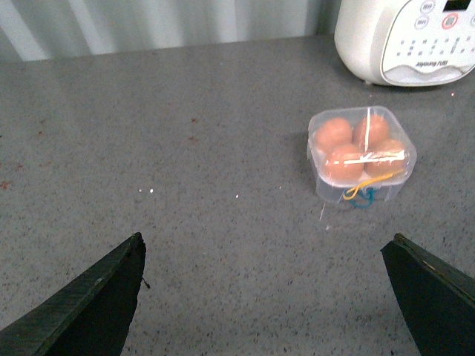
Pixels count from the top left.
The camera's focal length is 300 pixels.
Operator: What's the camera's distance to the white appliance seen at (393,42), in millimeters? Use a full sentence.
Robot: From the viewpoint of this photo, the white appliance seen at (393,42) is 407mm away.
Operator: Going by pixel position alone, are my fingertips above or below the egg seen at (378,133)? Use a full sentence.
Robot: In the 2D image, the fingertips are below the egg seen at (378,133).
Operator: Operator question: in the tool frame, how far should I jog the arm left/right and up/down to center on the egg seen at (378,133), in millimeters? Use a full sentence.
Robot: The in-plane displacement from the gripper axis to the egg seen at (378,133) amounts to 146mm to the right and 44mm down.
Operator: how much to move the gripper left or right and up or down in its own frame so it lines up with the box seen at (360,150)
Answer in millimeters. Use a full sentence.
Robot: The sideways and vertical offset from the gripper's axis to the box seen at (360,150) is 118mm to the right and 53mm down.
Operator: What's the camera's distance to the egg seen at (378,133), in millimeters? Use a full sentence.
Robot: From the viewpoint of this photo, the egg seen at (378,133) is 321mm away.
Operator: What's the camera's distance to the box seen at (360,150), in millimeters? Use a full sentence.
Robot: From the viewpoint of this photo, the box seen at (360,150) is 303mm away.
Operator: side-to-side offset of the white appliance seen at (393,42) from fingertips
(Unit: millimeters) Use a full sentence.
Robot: The side offset from the fingertips to the white appliance seen at (393,42) works out to 209mm to the right.
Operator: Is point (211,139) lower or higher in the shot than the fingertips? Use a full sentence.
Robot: Point (211,139) is higher in the shot.
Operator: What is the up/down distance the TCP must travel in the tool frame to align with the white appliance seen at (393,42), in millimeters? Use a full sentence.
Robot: Viewed through the wrist-mounted camera, the white appliance seen at (393,42) is displaced vertically from the gripper's boresight by 34mm up.
